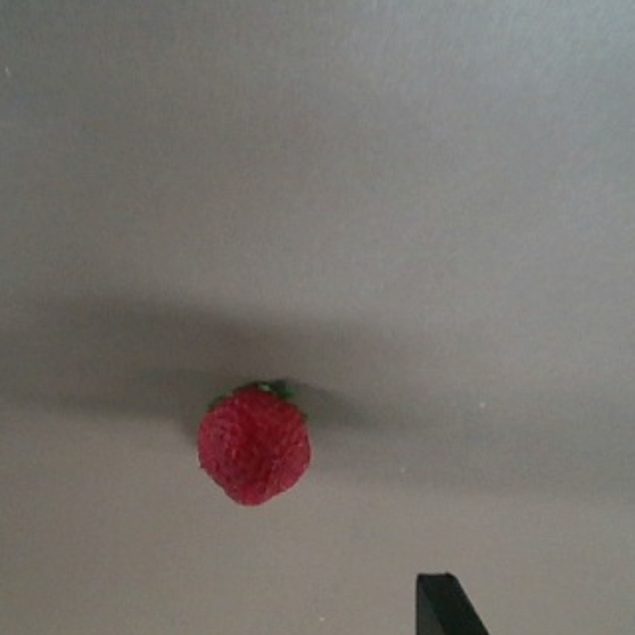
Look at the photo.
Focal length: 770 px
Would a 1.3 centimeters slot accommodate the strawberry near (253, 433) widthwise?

no

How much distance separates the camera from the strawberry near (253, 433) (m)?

0.207 meters.

